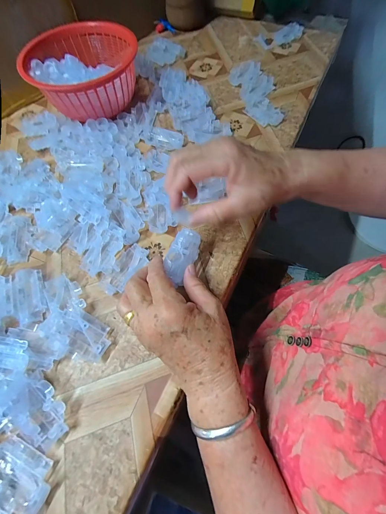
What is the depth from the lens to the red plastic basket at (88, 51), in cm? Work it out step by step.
Edges: (16, 68), (134, 68)
Actual size across the view ≈ 20.6 cm
Size in pixels = 134 − 16 = 118 px
Focal length ≈ 240 px
Distance = focal length × actual size / size in pixels = 240 × 20.6 / 118 = 41.9 cm
